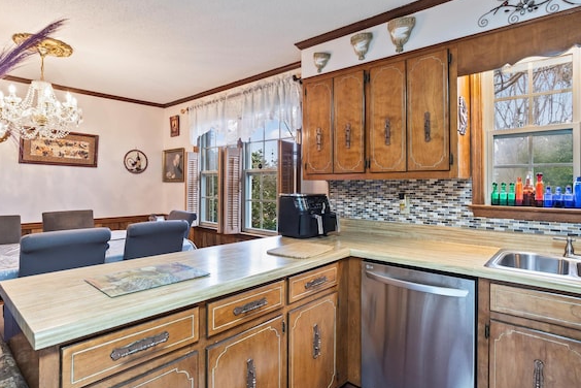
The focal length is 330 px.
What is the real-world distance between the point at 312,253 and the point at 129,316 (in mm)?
1024

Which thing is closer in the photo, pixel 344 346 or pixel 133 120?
pixel 344 346

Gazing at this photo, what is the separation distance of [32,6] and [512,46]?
9.95 ft

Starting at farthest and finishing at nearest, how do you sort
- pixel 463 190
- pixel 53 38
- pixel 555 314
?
pixel 53 38
pixel 463 190
pixel 555 314

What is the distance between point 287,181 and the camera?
321cm

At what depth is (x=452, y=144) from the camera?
198 cm

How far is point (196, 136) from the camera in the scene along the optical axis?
446 cm

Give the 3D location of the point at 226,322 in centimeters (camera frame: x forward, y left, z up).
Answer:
(137, 26, -51)

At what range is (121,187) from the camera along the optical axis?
15.5 ft

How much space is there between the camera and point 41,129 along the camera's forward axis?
3176 millimetres

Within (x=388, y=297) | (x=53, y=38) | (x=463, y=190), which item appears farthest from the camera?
(x=53, y=38)

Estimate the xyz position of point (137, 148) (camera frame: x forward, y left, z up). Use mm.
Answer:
(4869, 2196, 665)

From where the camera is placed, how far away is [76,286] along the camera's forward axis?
1.31m

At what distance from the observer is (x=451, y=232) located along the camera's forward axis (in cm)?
224

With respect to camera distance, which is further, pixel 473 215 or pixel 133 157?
pixel 133 157

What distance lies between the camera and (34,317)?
1021 millimetres

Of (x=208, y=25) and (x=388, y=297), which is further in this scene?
(x=208, y=25)

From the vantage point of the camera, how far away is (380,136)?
7.50 ft

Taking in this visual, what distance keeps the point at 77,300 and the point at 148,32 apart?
2234mm

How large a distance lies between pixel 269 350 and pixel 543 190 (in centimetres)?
183

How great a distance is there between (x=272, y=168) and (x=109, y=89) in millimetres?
2381

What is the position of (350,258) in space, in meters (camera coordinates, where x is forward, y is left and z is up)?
(2.06, -0.37, -0.39)

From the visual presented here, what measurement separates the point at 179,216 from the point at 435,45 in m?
2.92
